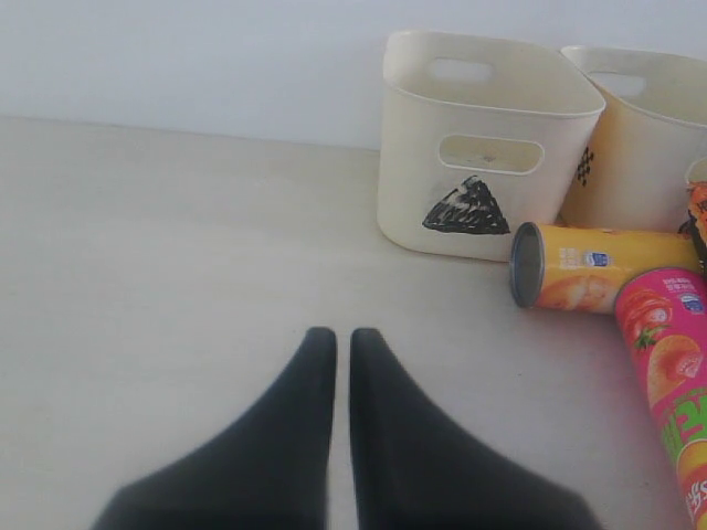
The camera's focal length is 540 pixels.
The photo places the surface at (225,19) at a depth of twenty-four inches.
The photo places the surface at (155,122) at a depth of twenty-seven inches.
The photo places the surface at (254,138) at a depth of twenty-seven inches.
The photo places the surface at (306,72) at a depth of twenty-five inches.
The photo places the surface at (411,161) at a depth of eighteen inches.
The photo places the surface at (551,168) at a depth of seventeen inches.
From the viewpoint of this photo, the surface at (272,97) is twenty-six inches away.
